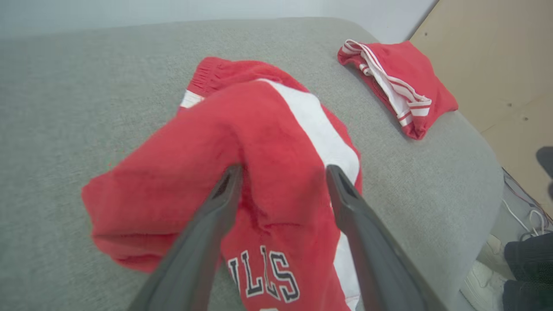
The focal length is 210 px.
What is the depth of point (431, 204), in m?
0.253
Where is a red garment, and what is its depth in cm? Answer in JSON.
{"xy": [394, 66], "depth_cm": 30.3}
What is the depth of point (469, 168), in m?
0.324
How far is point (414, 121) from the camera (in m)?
0.265
